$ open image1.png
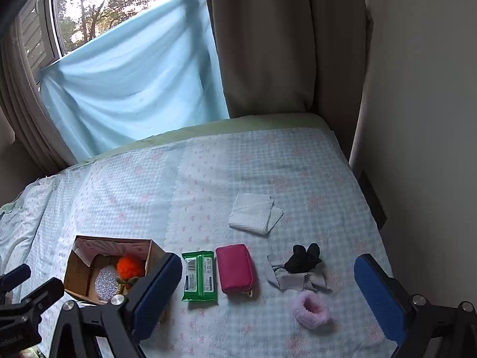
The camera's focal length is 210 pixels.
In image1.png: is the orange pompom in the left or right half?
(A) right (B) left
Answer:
B
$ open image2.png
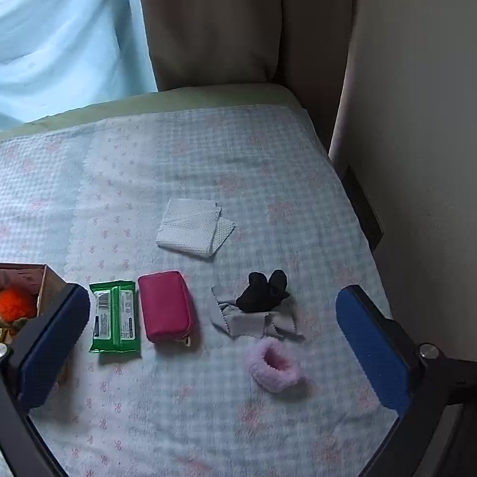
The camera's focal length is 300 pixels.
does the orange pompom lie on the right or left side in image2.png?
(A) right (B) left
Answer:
B
